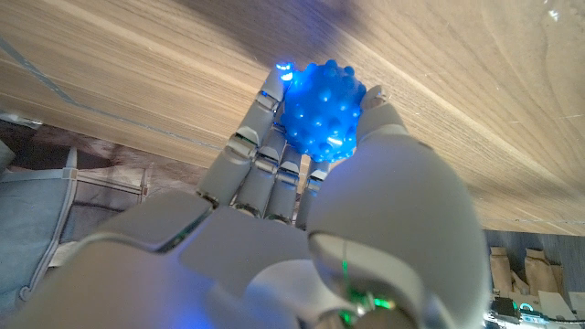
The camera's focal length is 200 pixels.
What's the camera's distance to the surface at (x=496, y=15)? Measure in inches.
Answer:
5 in, roughly.
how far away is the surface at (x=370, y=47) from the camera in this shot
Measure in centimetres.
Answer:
15 cm or so.
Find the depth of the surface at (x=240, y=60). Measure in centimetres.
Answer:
19 cm from the camera.
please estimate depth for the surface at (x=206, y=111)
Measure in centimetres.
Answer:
Roughly 29 cm from the viewpoint.
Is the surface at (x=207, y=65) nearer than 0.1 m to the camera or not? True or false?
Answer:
false
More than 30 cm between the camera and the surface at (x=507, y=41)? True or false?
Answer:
false
